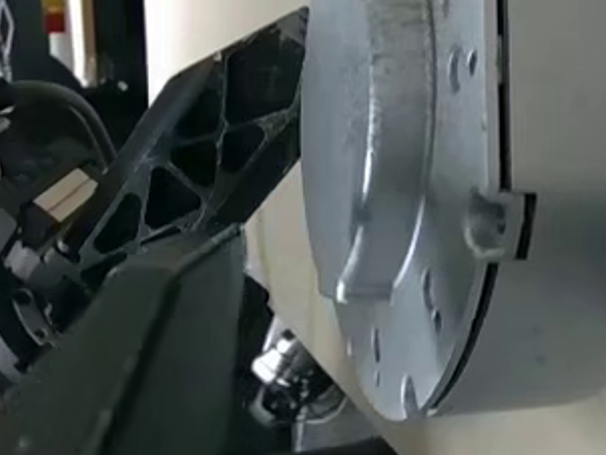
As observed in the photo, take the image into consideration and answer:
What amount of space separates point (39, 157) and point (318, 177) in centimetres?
10.9

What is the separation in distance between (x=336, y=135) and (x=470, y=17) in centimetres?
3.4

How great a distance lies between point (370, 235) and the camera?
0.334 ft

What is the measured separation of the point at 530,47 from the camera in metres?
0.079

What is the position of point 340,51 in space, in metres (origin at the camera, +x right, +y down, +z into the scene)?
(0.005, -0.025, 0.110)

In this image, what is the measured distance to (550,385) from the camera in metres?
0.099

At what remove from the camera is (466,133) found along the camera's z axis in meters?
0.084

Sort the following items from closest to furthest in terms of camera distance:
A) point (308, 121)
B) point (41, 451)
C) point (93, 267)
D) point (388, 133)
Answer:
1. point (41, 451)
2. point (388, 133)
3. point (308, 121)
4. point (93, 267)

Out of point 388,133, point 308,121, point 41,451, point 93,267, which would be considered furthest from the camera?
point 93,267

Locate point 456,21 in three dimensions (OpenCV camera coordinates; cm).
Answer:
(1.7, -2.3, 8.6)

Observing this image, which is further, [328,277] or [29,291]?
[29,291]

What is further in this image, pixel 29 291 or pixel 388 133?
pixel 29 291

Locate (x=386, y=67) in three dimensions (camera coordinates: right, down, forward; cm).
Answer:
(1.0, -1.9, 9.4)

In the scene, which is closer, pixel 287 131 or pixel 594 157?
pixel 594 157

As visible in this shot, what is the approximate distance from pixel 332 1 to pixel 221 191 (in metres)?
0.052

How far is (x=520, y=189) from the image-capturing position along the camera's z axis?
0.080 meters

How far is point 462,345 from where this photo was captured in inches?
3.55

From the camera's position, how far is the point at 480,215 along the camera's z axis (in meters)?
0.084

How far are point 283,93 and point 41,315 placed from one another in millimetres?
77

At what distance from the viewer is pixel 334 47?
113 millimetres

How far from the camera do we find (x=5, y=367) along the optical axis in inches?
7.13

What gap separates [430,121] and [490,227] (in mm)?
17
